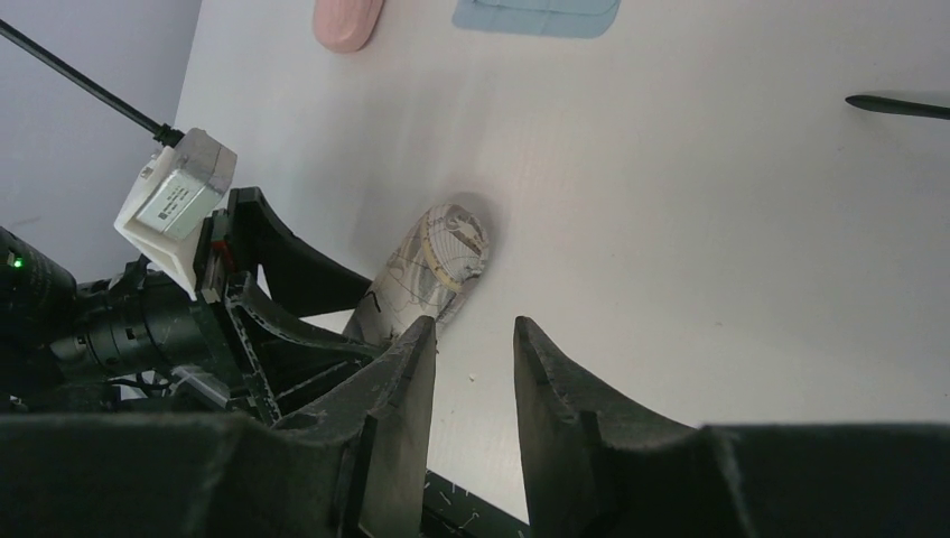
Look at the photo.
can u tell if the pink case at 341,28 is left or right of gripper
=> left
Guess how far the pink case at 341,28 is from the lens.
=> roughly 41.4 centimetres
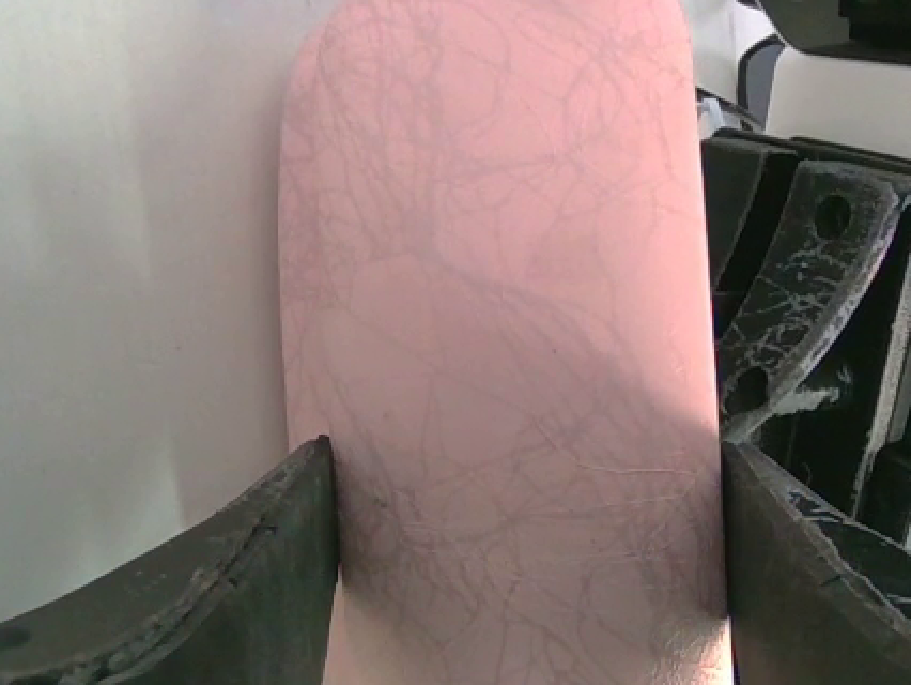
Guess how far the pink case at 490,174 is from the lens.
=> roughly 13.4 centimetres
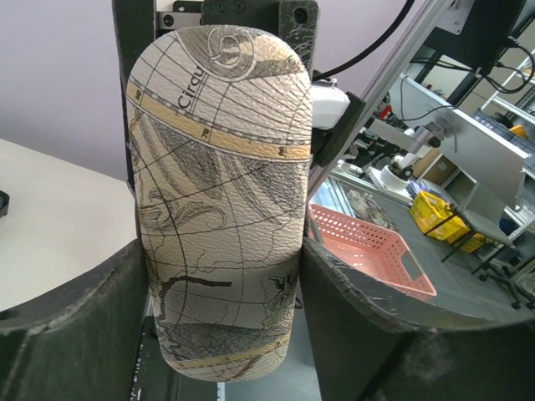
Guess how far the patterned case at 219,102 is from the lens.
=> roughly 10.8 centimetres
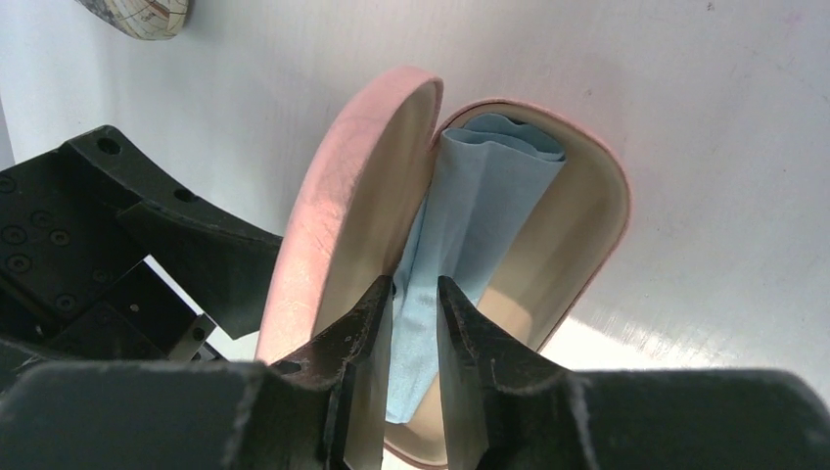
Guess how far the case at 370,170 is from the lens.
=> roughly 10.0 centimetres
